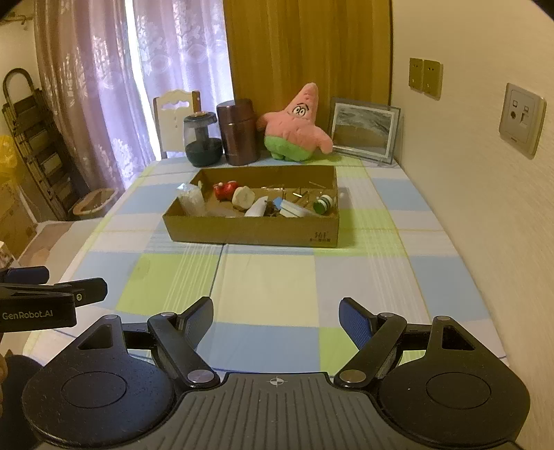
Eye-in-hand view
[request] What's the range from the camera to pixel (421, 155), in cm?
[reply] 55.5 cm from the camera.
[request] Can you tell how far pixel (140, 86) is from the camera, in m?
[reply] I'd say 1.335 m.
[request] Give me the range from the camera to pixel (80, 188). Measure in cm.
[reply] Around 186.6 cm.
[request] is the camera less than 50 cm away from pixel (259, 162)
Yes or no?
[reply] No.
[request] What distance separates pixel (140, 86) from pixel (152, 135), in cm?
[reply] I get 37.9 cm.
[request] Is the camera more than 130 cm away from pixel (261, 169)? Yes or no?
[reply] No.
